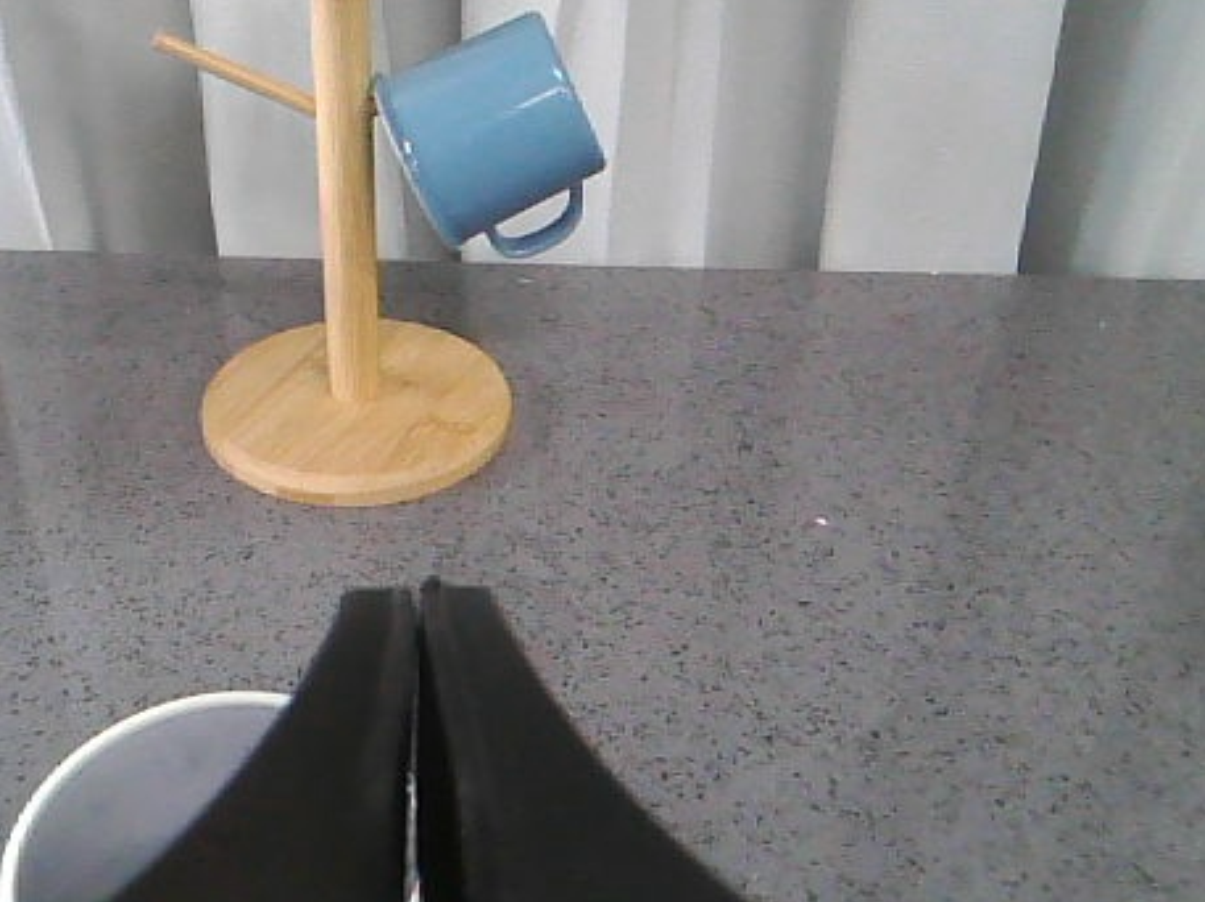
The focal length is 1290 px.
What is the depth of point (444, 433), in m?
0.518
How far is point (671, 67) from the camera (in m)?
0.608
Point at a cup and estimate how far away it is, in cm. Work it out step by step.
Position in the image: (486, 122)
Edge pixels: (413, 185), (584, 109)
Size in the image = sqrt((584 - 413)^2 + (185 - 109)^2) = 187 px
True size ≈ 6.7 cm
Depth = focal length * true size / size in the image = 1290 * 6.7 / 187 = 46.2 cm
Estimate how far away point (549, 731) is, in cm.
8.8
